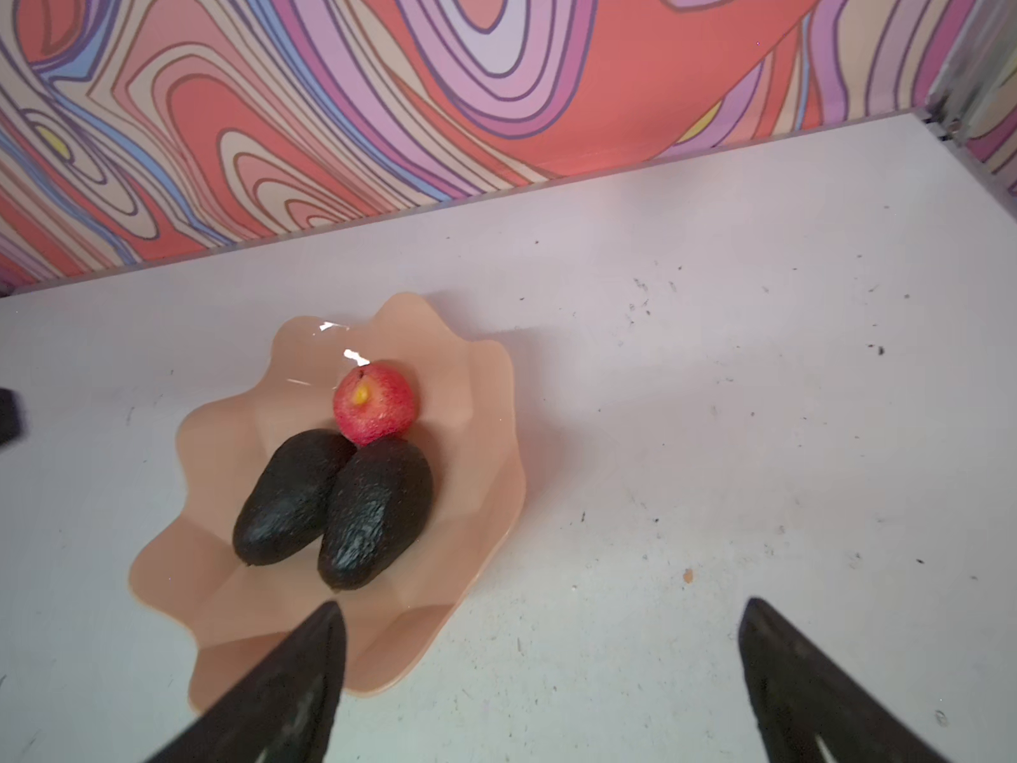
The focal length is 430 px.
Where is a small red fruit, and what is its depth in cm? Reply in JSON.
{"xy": [376, 402], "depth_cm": 30.9}
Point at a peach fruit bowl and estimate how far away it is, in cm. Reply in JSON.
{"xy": [478, 409], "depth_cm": 32.1}
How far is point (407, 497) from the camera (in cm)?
27.8
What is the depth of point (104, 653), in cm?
30.3
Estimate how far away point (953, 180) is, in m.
0.382
